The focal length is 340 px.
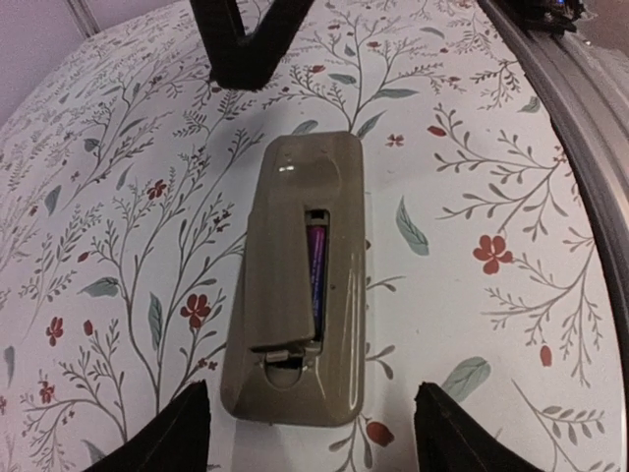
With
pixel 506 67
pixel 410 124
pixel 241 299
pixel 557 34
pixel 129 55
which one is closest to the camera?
pixel 241 299

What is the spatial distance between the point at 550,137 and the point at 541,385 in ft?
0.46

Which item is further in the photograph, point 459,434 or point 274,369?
point 274,369

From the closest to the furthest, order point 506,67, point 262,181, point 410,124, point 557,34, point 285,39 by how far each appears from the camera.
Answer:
point 285,39, point 262,181, point 410,124, point 506,67, point 557,34

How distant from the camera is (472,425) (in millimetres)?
65

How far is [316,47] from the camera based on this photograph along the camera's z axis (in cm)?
25.1

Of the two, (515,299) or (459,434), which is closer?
(459,434)

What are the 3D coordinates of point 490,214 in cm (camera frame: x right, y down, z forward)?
(8.2, -0.8, 13.9)

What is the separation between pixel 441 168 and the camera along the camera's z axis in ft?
0.52

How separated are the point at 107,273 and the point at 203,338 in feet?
0.25

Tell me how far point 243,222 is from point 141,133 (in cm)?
14.0

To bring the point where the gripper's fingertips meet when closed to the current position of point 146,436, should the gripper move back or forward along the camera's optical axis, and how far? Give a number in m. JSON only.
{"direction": "back", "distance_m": 0.032}

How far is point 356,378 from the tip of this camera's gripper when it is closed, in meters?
0.01

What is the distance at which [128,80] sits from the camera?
0.30 m

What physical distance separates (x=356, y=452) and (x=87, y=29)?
85.3cm

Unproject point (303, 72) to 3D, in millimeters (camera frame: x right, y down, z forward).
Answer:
(-6, -119, 231)

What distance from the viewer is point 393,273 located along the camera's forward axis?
5.25 inches

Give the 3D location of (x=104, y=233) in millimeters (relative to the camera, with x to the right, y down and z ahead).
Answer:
(-126, 1, 178)

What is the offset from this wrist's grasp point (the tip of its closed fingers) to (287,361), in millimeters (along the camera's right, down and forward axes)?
(-8, -11, 5)

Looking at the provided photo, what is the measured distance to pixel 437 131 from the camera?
174 mm

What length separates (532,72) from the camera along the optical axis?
0.20 metres

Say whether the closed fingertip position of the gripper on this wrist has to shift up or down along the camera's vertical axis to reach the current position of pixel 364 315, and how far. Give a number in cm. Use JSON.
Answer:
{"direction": "up", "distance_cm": 2.3}

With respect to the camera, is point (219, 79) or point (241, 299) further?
point (241, 299)

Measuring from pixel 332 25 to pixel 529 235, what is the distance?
0.842 ft

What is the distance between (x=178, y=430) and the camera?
0.227ft

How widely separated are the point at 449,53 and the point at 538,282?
0.19 m

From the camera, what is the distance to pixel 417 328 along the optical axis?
119 mm
